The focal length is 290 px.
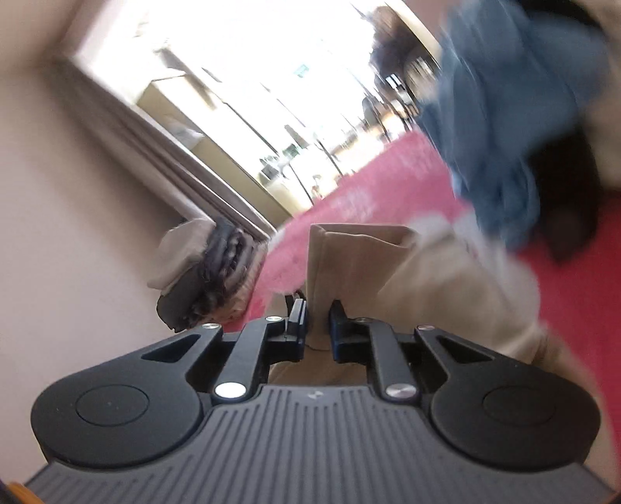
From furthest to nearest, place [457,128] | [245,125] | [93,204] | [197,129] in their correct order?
[245,125], [197,129], [93,204], [457,128]

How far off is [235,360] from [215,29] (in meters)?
3.713

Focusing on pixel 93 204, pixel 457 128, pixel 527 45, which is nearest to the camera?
pixel 527 45

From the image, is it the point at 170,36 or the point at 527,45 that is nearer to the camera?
the point at 527,45

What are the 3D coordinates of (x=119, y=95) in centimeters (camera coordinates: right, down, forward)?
(-123.4, -94.4, 135.4)

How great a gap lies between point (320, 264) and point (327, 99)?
3.239 metres

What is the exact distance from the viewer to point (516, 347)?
13.5 centimetres

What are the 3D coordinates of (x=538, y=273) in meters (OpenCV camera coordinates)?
(0.174, 0.022, 0.178)

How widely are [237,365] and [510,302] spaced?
206 mm

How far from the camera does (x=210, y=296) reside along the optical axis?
0.597 metres

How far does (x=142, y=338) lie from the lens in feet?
4.039

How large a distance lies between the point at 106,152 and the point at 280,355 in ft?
7.043

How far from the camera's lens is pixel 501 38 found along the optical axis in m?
0.151

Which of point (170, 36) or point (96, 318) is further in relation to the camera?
point (170, 36)

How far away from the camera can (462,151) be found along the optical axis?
0.745 ft

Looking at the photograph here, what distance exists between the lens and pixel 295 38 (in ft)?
8.507

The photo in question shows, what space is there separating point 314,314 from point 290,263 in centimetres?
43.6

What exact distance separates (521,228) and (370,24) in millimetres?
1865

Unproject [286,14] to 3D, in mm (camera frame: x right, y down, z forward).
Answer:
(-318, -2502, 2435)

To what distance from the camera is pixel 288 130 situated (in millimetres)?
2110

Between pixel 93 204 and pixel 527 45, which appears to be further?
pixel 93 204

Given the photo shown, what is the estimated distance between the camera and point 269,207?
2.213 metres

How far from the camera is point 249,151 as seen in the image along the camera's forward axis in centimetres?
232.1
